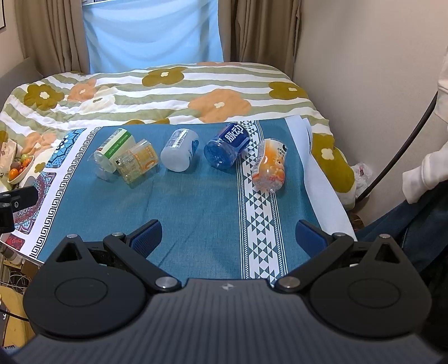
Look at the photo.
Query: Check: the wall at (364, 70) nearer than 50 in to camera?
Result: Yes.
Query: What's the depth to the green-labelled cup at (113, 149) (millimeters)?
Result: 386 mm.
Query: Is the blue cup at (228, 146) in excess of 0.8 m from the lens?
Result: No.
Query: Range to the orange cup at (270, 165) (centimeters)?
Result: 35.6 cm.
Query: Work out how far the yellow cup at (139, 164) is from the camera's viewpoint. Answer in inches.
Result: 14.6 in.
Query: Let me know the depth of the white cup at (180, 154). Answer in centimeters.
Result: 38.3 cm.
